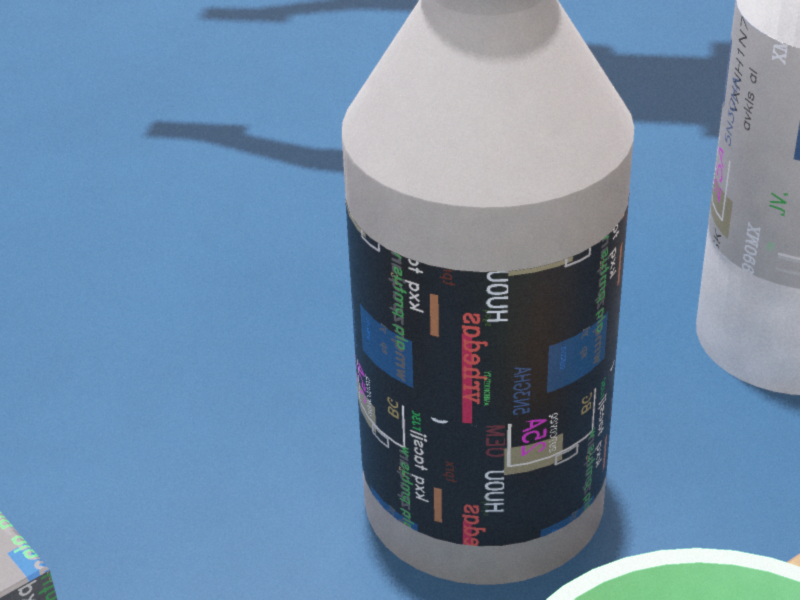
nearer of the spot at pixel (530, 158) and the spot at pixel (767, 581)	The spot at pixel (767, 581)
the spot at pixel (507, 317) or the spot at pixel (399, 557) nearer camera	The spot at pixel (507, 317)
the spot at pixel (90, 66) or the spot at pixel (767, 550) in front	The spot at pixel (767, 550)
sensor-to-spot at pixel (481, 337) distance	33.5 cm
